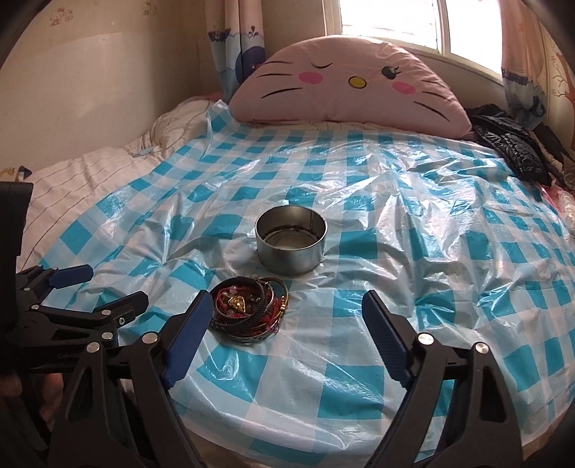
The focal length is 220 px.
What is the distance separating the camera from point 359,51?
25.90 inches

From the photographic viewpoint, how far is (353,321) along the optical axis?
0.216 meters

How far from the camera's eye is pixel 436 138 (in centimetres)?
64.1

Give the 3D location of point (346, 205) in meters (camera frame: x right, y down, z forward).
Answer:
(0.110, -0.052, 0.391)

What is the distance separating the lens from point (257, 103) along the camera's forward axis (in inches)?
32.62

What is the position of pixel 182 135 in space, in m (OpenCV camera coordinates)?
(-0.380, -0.360, 0.692)

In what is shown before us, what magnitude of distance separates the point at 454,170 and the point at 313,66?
68.1 centimetres

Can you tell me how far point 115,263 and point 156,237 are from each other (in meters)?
0.098

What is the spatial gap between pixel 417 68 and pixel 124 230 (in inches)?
45.99

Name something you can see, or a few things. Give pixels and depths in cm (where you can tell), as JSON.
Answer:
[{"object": "blue-and-white checked plastic sheet", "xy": [413, 223], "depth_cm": 30.6}, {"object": "bed", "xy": [64, 187]}, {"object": "pink cat-face pillow", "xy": [345, 82], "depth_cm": 71.9}, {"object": "round metal tin", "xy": [290, 239], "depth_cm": 34.5}]

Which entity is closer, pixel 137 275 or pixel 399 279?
pixel 399 279

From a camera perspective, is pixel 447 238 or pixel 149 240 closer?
pixel 447 238

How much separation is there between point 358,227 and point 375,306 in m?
0.254

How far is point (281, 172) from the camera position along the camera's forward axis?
1.754ft

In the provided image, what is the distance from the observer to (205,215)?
1.312 feet

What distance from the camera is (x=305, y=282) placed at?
282 mm

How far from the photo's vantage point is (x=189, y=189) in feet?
1.544

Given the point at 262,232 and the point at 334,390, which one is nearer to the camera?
the point at 334,390
